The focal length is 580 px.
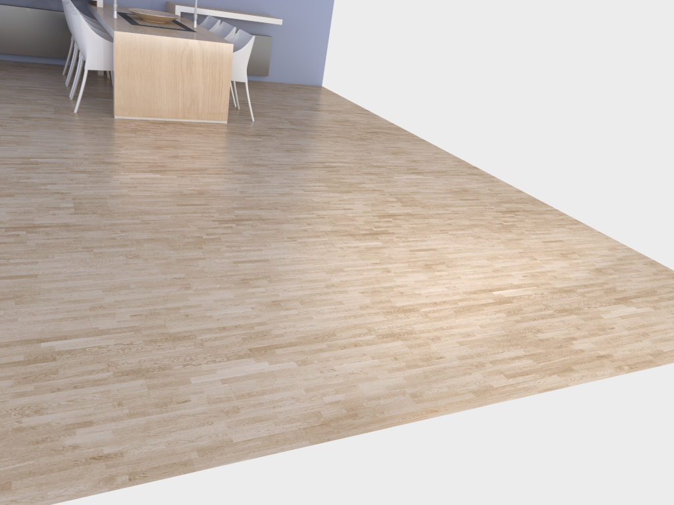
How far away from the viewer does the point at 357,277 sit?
3032mm

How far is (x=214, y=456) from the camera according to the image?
70.3 inches

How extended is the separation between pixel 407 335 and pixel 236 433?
38.6 inches

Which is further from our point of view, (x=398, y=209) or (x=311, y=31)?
(x=311, y=31)

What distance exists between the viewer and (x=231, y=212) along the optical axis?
3559 millimetres

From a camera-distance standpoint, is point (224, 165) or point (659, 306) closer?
point (659, 306)

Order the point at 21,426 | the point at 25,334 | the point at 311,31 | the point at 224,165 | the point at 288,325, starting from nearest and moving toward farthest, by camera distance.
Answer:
the point at 21,426 < the point at 25,334 < the point at 288,325 < the point at 224,165 < the point at 311,31

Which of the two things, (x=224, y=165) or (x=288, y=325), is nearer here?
(x=288, y=325)

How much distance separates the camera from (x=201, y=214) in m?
3.45

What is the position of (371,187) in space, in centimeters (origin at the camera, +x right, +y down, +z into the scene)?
(26, -50, 444)

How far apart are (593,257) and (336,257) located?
70.8 inches

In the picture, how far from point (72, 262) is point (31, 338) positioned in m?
0.63

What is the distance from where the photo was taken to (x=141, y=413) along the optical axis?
1899 millimetres

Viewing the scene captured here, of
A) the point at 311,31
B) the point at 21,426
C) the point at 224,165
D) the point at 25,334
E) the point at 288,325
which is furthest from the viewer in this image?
the point at 311,31

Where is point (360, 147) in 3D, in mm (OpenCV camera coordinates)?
(219, -985, 5474)

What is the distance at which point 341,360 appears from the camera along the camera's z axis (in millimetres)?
2339

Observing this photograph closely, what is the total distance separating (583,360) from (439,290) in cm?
77

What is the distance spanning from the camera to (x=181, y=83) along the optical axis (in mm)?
5166

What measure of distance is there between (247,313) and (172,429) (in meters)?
0.76

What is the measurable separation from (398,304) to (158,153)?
245 cm

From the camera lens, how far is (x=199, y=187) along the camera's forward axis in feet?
12.6

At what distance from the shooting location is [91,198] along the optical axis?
341 centimetres

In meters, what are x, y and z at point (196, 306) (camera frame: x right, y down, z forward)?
(-0.61, 0.23, 2.54)
